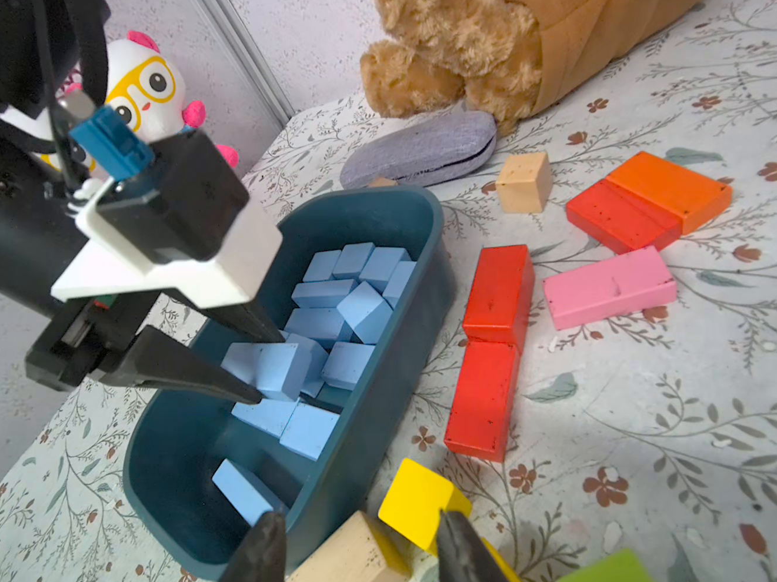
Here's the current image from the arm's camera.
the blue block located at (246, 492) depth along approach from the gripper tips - 112 millimetres.
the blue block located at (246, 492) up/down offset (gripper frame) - Down by 119 millimetres.
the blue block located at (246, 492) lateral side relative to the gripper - Left.
